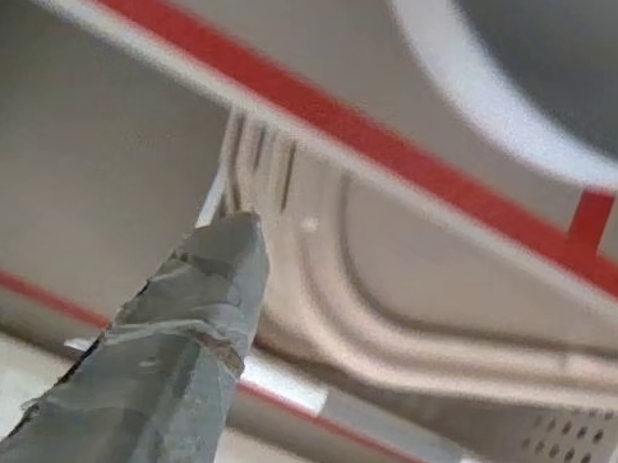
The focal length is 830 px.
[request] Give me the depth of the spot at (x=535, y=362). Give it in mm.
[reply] 303
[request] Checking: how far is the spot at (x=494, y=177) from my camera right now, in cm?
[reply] 20.3
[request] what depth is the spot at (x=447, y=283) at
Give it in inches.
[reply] 11.9
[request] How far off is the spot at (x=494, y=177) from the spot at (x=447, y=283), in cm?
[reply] 10.4
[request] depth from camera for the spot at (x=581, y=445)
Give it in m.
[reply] 0.463
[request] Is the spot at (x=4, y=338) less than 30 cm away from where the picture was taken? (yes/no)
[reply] No.
